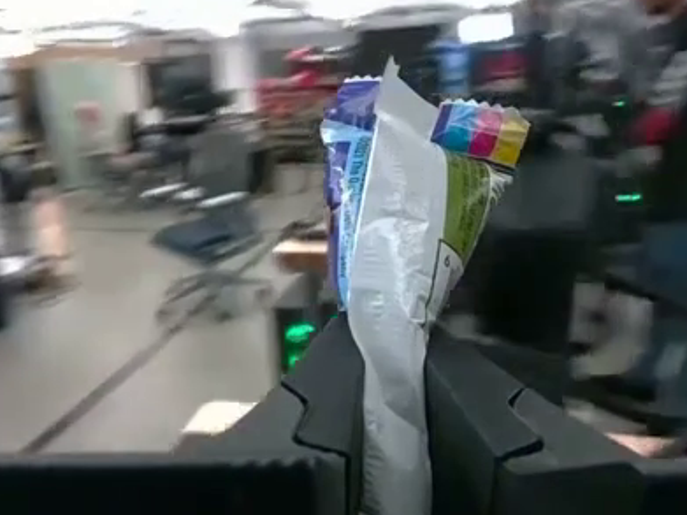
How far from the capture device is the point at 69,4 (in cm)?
528.1

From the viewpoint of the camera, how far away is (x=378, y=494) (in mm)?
79

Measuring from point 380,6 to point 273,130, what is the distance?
63.72 inches

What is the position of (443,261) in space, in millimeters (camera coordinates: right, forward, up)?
(16, 89, -1)

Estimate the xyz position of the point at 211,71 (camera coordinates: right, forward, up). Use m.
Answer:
(-1.334, 5.701, 1.886)

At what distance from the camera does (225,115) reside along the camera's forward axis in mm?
5816

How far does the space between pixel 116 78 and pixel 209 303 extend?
286.2cm

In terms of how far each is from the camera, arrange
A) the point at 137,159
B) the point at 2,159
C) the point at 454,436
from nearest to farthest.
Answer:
the point at 454,436
the point at 2,159
the point at 137,159

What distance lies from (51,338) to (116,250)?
6.234ft

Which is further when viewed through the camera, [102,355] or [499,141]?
[102,355]

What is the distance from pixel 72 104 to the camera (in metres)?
5.639

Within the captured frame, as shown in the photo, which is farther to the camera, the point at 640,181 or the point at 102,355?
the point at 102,355

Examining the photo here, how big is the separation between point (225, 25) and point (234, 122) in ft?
3.091

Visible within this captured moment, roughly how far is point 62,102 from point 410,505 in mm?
6409

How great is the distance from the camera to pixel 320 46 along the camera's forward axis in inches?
220.11

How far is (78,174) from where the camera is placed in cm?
588.4

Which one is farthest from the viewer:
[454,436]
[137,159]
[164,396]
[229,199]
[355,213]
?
[137,159]

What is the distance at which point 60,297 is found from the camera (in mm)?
4527

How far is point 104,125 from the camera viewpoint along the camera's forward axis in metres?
5.756

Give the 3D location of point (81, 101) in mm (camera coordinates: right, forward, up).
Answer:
(-2632, 5645, 1573)

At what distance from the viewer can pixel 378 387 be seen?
0.084 metres

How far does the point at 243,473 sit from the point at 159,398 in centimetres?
321.7

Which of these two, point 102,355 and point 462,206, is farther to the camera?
point 102,355
